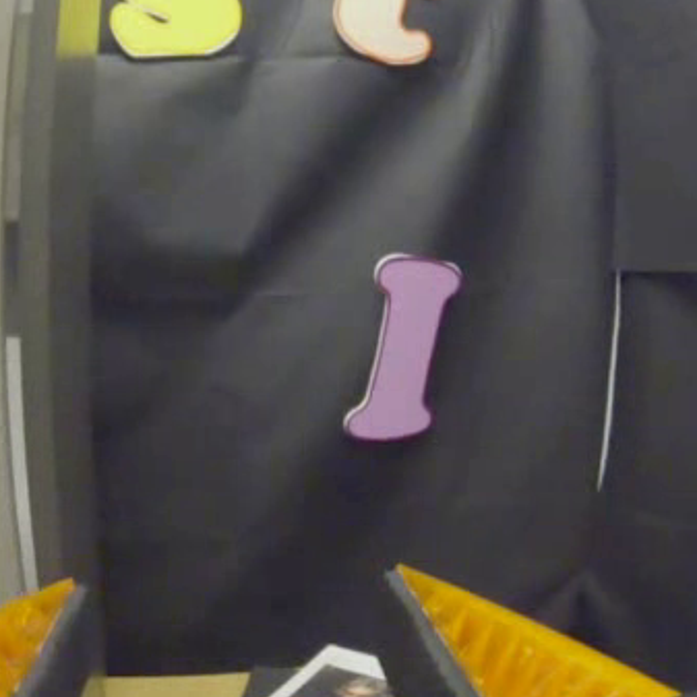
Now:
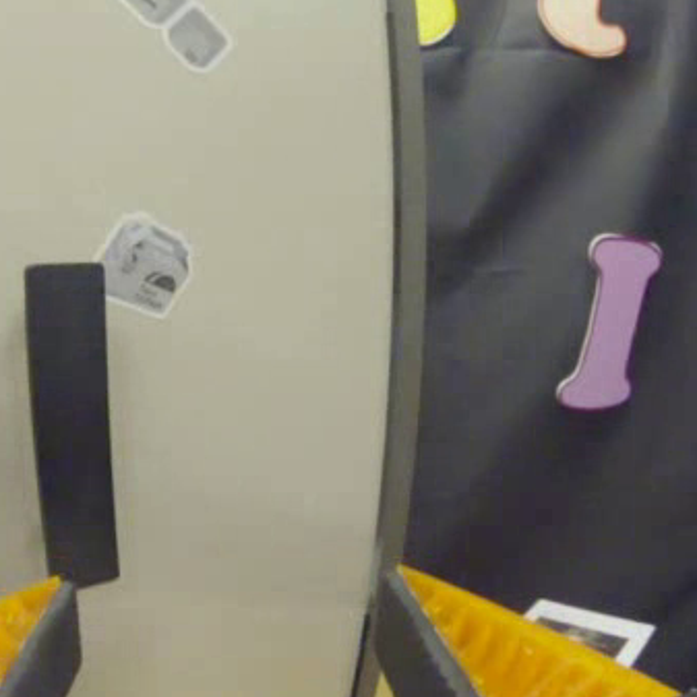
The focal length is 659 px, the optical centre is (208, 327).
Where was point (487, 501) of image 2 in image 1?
[272, 538]
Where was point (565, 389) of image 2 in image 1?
[353, 420]
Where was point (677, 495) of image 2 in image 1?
[488, 527]
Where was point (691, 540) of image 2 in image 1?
[504, 573]
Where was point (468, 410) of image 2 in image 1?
[238, 444]
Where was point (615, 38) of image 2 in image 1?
[418, 44]
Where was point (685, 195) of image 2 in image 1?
[491, 211]
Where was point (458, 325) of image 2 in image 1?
[223, 354]
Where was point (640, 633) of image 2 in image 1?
hidden
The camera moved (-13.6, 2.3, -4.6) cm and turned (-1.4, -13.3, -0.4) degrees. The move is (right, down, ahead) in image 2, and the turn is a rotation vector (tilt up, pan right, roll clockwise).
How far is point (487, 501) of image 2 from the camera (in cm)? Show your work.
Match in image 1: (272, 538)
Lens distortion: too large to triangulate
Depth: about 91.1 cm
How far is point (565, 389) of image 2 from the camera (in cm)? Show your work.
Match in image 1: (353, 420)
Lens distortion: too large to triangulate
Depth: about 87.7 cm
